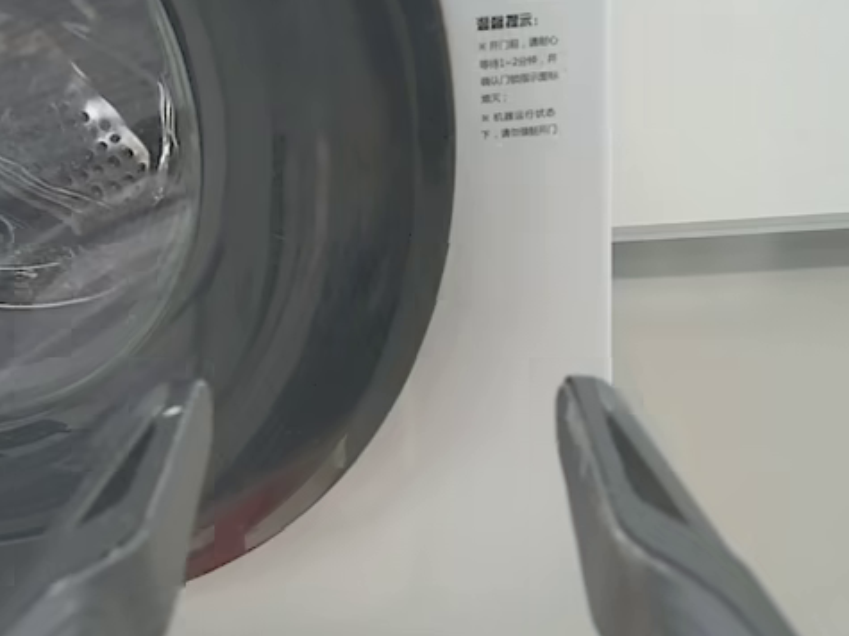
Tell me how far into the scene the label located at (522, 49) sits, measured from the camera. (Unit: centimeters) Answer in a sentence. Along the camera's viewing axis, the label located at (522, 49) is 33.3 centimeters out.
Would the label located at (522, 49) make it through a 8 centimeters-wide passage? yes
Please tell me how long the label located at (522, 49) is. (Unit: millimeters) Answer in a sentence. End to end, the label located at (522, 49) spans about 52 millimeters.
